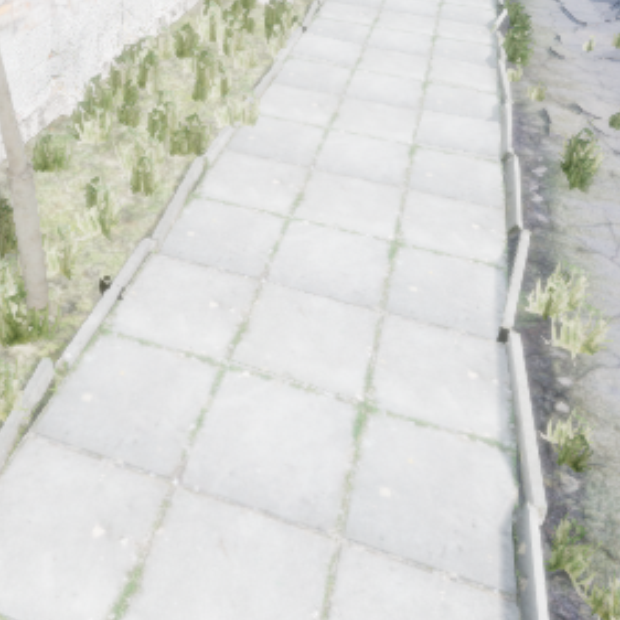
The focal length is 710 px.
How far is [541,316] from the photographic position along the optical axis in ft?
20.3

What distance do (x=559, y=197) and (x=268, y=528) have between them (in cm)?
497

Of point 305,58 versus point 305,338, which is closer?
point 305,338

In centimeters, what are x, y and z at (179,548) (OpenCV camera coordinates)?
(-75, 126, 424)

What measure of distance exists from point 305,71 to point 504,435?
19.8 ft

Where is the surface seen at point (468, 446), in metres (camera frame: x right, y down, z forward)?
(1.00, 0.82, 5.08)

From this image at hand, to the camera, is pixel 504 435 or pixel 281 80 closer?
pixel 504 435

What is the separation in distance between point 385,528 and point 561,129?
618 cm

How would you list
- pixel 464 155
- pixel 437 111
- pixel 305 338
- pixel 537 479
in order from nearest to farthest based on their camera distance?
pixel 537 479 < pixel 305 338 < pixel 464 155 < pixel 437 111

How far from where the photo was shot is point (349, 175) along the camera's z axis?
7475mm

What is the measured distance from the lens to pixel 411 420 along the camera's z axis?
16.9 feet

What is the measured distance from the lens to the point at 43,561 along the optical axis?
4.04 meters

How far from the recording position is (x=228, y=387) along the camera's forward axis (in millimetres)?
5118

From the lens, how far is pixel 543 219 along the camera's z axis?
731 centimetres

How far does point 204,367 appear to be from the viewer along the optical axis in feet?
17.1

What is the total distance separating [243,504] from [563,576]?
180 centimetres

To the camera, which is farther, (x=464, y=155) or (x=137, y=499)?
(x=464, y=155)

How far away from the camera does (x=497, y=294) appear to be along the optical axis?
20.7 feet

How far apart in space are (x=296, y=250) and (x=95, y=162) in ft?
7.89

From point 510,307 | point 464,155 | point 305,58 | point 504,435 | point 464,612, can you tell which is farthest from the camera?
point 305,58

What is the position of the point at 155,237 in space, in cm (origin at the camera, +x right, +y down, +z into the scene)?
(-135, -65, 601)

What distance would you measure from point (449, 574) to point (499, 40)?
28.7ft

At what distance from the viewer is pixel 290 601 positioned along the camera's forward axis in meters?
4.14
